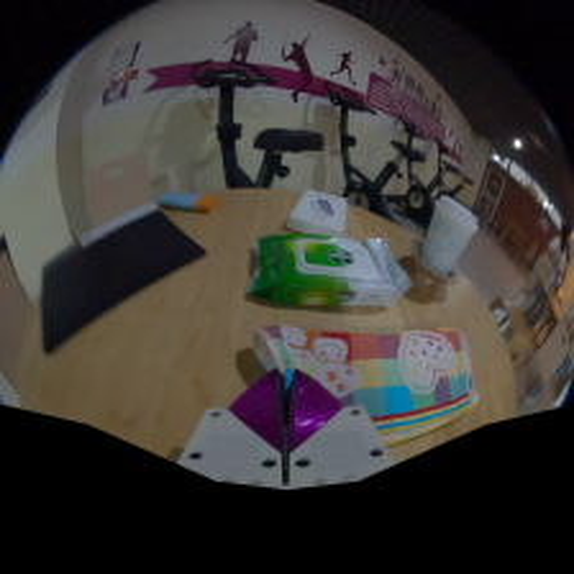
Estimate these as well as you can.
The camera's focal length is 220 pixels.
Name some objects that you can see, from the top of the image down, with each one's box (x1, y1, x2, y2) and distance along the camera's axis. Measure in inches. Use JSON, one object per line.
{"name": "black exercise bike", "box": [323, 82, 425, 223], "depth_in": 66.2}
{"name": "black exercise bike", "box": [387, 138, 472, 228], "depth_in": 96.8}
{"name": "white small box", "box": [287, 190, 346, 236], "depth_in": 16.8}
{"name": "blue and orange tube", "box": [156, 192, 218, 213], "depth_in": 16.7}
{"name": "white paper cup", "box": [423, 197, 479, 274], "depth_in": 10.6}
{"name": "green wet wipes pack", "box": [249, 233, 410, 305], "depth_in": 11.0}

